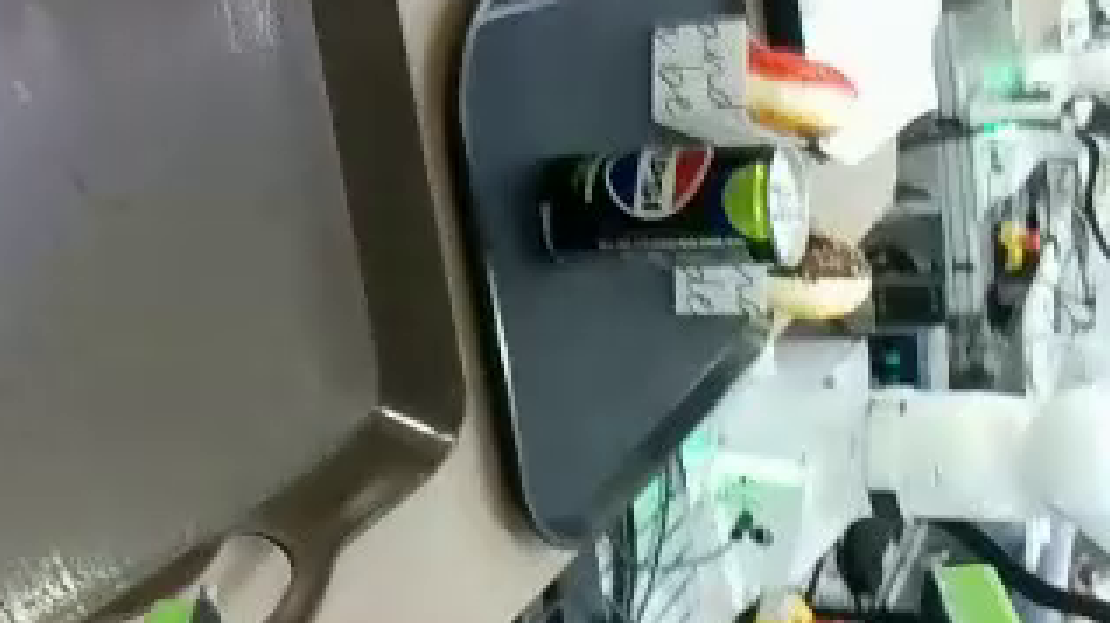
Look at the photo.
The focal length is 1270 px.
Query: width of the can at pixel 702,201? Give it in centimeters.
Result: 4.5 cm.
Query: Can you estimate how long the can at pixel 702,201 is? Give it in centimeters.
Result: 11.9 cm.
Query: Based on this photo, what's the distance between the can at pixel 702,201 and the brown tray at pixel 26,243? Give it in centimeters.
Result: 28.8 cm.
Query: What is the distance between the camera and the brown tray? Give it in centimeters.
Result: 33.3 cm.
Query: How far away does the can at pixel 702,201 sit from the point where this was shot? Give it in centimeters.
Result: 52.3 cm.
